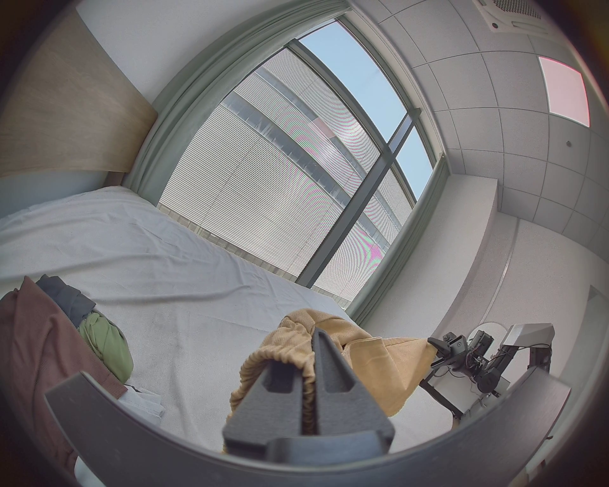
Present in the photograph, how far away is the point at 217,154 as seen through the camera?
93.9cm

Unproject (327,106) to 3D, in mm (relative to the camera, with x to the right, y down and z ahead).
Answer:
(198, -1196, 1156)

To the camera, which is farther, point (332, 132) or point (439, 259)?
point (439, 259)

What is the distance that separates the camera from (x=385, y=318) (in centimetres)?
181.3

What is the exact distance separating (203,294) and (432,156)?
309.4 centimetres

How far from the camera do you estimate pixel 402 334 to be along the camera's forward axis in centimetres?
160.3

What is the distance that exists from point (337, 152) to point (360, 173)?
0.35m

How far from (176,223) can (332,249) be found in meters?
1.23

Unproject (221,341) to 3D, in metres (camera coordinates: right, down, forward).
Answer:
(-0.224, 0.264, 0.373)

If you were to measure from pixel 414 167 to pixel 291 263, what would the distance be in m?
2.03

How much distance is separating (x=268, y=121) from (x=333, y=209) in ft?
3.04

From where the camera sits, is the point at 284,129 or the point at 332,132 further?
the point at 332,132

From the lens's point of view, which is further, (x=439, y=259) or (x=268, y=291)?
(x=439, y=259)

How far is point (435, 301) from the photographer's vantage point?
153.4cm

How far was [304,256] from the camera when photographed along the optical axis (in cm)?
152.0

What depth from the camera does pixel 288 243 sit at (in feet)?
4.59

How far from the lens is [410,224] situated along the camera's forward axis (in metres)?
1.72

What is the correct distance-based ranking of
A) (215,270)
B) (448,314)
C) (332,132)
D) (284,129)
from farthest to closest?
(448,314)
(332,132)
(284,129)
(215,270)

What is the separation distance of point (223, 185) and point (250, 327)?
36.90 inches

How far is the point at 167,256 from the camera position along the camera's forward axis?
0.52 metres

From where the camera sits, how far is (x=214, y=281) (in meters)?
0.62

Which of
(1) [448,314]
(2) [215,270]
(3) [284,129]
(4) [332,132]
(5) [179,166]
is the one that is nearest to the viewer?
(2) [215,270]

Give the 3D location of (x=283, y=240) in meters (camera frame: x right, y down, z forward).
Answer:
(-0.176, -0.031, 1.366)
